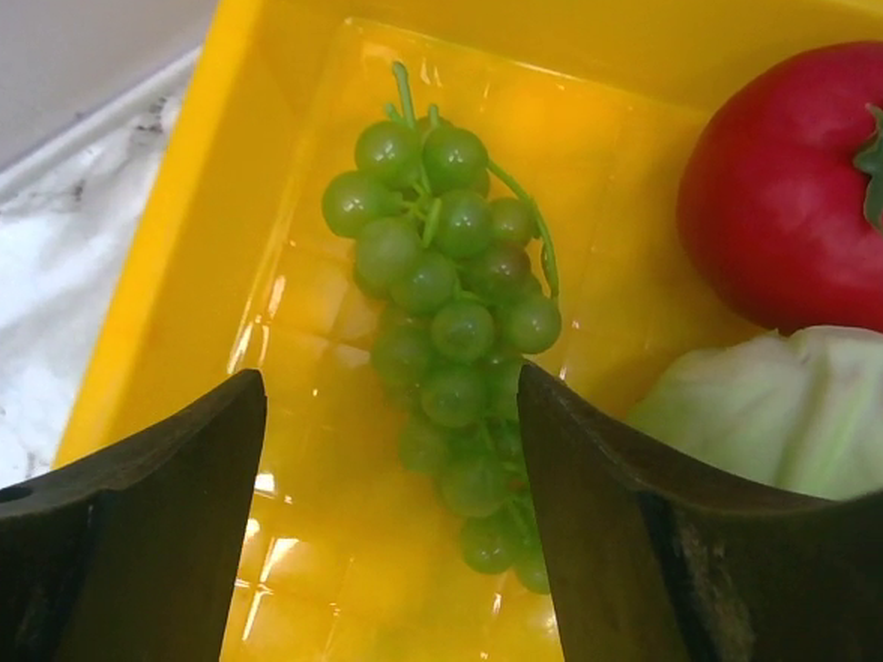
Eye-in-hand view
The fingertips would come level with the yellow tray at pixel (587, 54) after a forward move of 11cm.
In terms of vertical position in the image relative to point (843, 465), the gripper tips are further up.
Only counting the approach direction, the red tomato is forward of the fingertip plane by 3cm.
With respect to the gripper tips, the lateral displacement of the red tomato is 10cm right.
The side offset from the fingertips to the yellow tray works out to 7cm right.
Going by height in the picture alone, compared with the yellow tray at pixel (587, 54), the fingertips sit lower.
